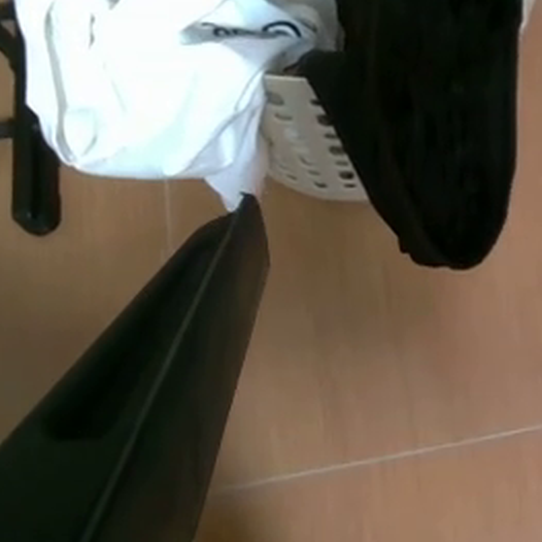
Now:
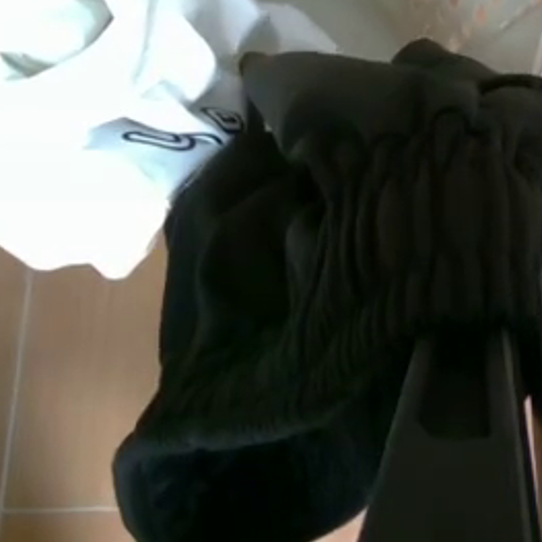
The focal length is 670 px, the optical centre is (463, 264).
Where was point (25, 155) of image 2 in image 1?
[141, 61]
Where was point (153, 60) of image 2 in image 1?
out of view
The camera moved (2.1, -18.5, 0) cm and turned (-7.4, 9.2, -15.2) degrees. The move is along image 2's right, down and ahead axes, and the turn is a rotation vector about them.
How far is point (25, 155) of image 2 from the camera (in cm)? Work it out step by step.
In image 1: (141, 61)
Lens distortion: too large to triangulate
Depth by eye ≈ 37.7 cm
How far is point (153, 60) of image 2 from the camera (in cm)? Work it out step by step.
In image 1: out of view, so can't triangulate
Depth by eye ≈ 39.0 cm
